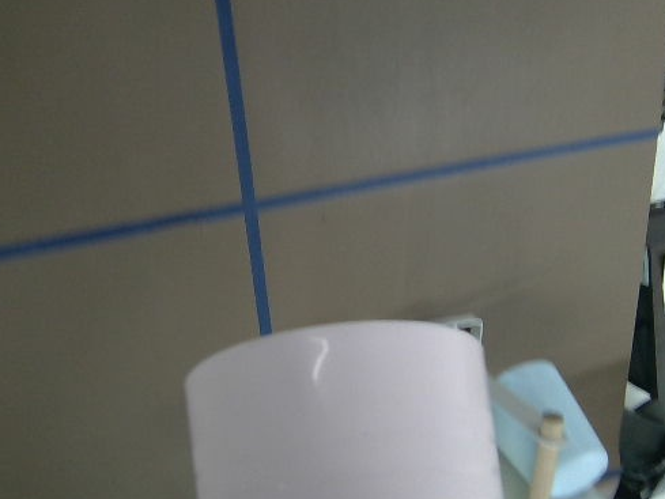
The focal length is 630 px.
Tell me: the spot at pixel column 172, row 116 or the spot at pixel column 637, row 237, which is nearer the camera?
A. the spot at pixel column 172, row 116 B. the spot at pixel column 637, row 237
A.
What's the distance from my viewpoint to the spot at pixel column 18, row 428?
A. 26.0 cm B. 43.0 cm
B.
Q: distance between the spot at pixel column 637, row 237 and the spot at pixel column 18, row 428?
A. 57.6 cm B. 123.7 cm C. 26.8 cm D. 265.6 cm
A.
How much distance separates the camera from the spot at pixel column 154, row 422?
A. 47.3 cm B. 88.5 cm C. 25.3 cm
A.
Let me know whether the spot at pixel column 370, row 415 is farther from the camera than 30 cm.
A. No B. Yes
A.
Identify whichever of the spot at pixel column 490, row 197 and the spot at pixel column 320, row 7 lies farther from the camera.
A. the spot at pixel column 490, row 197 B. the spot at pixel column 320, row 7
A.
